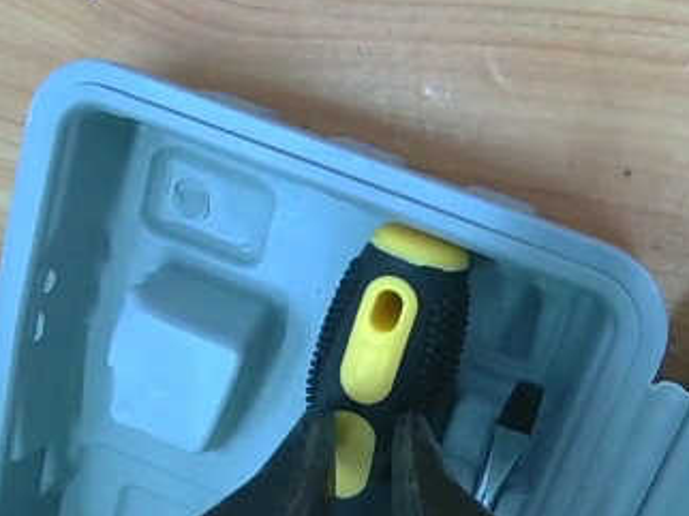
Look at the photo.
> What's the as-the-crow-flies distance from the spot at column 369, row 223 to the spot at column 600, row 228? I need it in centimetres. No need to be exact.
4 centimetres
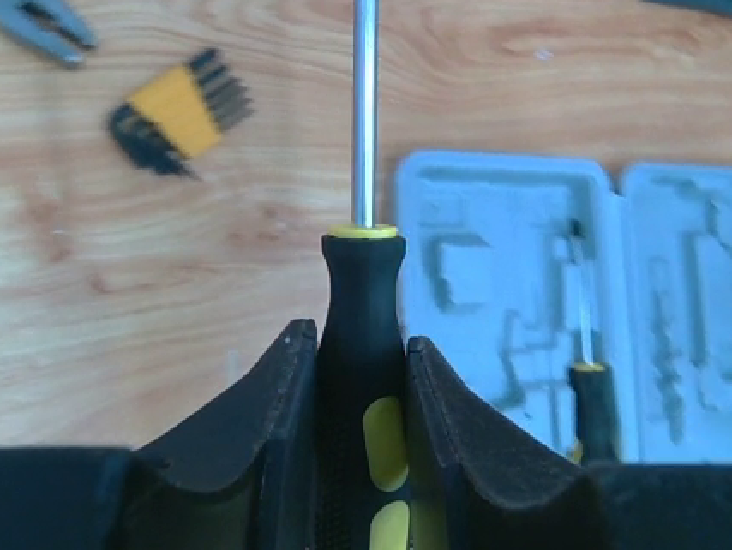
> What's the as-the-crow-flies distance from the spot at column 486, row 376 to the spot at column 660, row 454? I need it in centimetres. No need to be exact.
12 centimetres
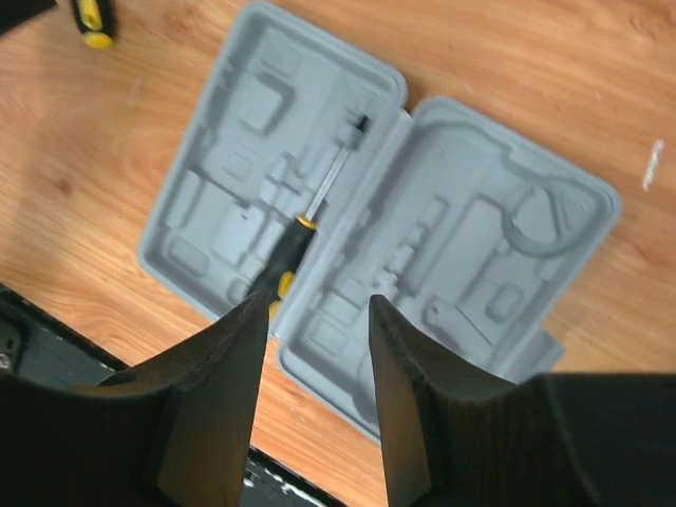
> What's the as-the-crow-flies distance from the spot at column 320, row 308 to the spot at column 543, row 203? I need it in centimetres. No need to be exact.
15 centimetres
